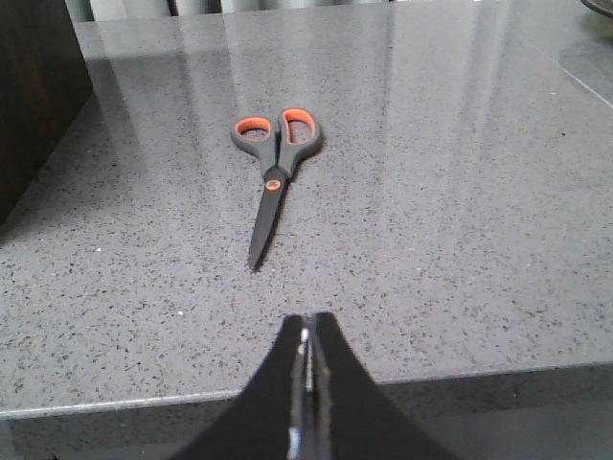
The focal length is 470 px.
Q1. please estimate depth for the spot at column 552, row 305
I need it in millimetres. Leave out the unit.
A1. 259

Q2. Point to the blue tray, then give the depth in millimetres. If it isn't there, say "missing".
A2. missing

